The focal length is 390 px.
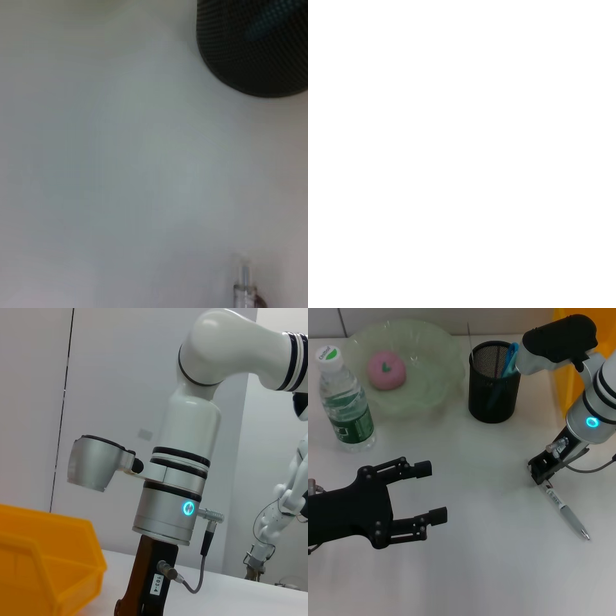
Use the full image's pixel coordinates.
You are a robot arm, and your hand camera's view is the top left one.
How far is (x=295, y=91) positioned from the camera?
0.658 ft

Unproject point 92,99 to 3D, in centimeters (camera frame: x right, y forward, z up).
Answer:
(-3.4, 21.5, 3.0)

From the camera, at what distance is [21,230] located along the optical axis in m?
0.204

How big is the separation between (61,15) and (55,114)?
2.35 inches

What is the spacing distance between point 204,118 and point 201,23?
0.155 feet

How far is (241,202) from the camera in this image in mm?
196

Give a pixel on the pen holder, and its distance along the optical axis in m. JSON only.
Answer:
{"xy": [274, 45], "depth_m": 0.162}

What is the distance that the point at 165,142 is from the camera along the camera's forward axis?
206 mm

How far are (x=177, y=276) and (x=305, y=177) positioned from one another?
0.264 ft

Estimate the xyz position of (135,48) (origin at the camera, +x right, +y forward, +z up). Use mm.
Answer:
(-11, 219, 59)

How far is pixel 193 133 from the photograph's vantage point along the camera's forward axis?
0.206 metres

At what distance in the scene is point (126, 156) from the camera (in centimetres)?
20.7

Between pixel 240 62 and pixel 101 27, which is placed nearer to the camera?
pixel 240 62

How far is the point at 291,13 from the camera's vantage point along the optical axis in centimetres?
14.2

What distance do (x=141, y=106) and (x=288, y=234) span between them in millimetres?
99

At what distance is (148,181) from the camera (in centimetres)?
20.3
